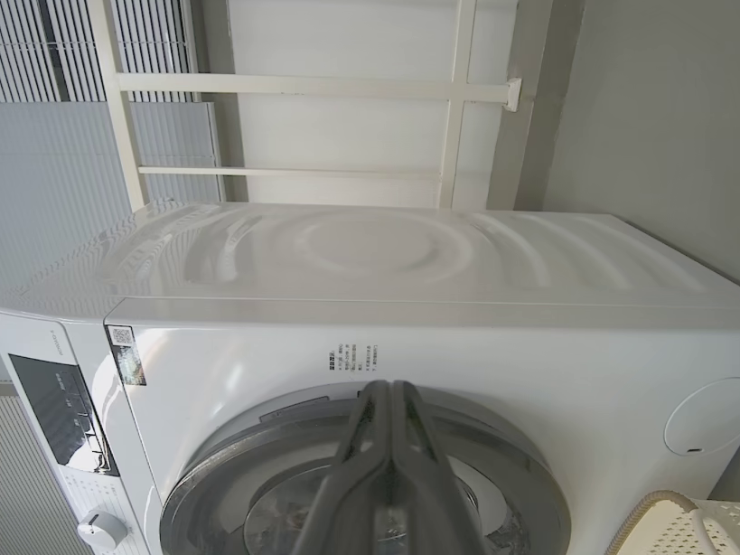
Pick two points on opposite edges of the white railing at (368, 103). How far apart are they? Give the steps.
Physical size ≈ 89.8 cm
Edges: (107, 103), (517, 103)
Size in the image = 517 - 107 = 410 px
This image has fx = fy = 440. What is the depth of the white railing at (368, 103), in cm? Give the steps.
Distance from the camera = focal length × physical size / size in the image = 440 × 89.8 / 410 = 96.4 cm
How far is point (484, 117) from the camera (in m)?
1.056
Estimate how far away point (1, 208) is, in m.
1.151
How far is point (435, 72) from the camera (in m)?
1.011
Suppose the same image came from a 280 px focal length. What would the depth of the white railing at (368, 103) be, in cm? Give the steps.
Distance from the camera = focal length × physical size / size in the image = 280 × 89.8 / 410 = 61.3 cm
